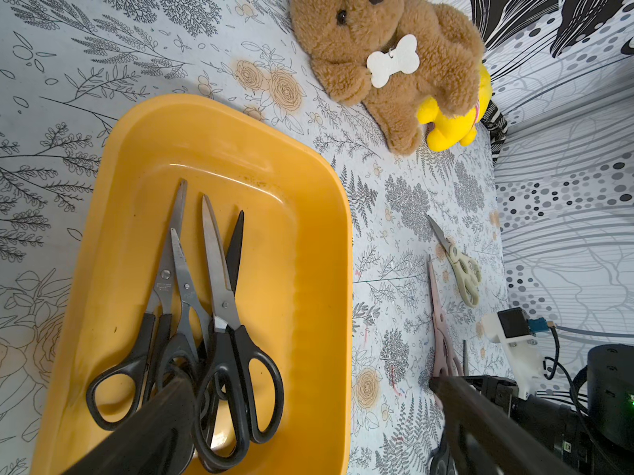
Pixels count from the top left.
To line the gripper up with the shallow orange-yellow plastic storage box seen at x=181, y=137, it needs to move 9 centimetres left.
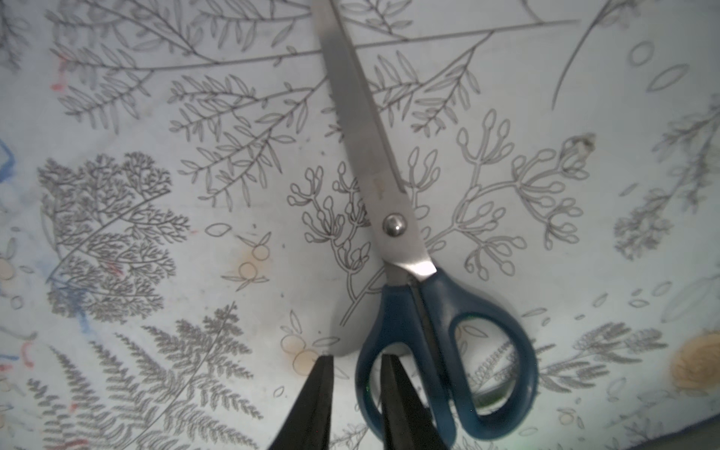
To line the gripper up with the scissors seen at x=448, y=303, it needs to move 3 centimetres right.
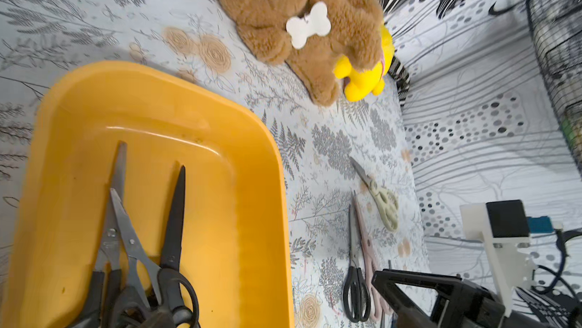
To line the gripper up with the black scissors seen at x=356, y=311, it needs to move 12 centimetres right.
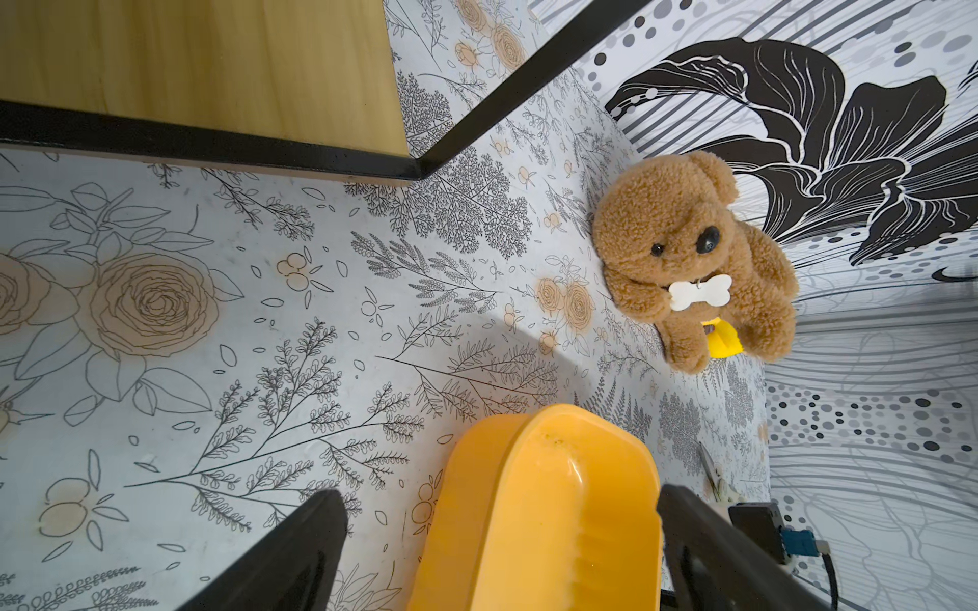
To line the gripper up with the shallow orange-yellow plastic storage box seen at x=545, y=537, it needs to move 4 centimetres right.
